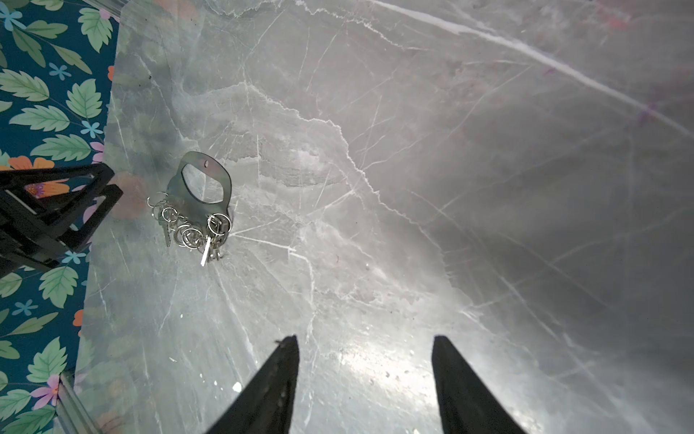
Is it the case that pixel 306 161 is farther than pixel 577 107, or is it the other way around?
pixel 306 161

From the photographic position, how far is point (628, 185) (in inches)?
4.35

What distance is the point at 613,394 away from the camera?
0.11 metres

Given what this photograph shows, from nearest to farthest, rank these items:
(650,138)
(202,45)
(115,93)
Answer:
(650,138), (202,45), (115,93)

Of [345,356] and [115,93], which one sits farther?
[115,93]

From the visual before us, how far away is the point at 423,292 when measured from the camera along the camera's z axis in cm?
15.1

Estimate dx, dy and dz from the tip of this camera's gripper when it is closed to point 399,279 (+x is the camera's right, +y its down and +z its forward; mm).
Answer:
(25, -8, 65)

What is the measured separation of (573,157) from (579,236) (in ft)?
0.12

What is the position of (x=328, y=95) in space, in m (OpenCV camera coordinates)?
(-0.029, -0.089, 0.201)

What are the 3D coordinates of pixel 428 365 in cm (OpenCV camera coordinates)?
(3.9, 8.8, 14.7)

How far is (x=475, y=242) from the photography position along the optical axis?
0.14m

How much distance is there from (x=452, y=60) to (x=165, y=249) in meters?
0.39

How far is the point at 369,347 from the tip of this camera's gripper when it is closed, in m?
0.08

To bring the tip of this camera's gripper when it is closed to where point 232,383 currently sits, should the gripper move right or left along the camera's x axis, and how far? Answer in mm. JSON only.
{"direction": "left", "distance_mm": 41}

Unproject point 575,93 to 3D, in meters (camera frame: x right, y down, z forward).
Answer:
(0.106, -0.055, 0.122)

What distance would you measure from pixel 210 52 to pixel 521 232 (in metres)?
0.38

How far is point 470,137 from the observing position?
0.14 meters

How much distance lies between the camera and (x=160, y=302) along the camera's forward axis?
31.7 centimetres

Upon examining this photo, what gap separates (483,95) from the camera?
144 mm

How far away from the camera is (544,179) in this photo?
12.6 centimetres

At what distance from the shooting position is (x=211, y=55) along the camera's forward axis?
0.985ft

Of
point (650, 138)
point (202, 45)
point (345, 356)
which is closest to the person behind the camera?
point (650, 138)

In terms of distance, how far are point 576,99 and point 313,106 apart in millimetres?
176

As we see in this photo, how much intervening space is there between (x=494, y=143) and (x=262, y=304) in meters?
0.22

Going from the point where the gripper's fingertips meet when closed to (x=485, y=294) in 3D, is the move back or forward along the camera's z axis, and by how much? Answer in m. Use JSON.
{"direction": "forward", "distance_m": 0.041}

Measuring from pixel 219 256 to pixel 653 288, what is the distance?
1.046ft

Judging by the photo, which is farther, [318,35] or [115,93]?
[115,93]
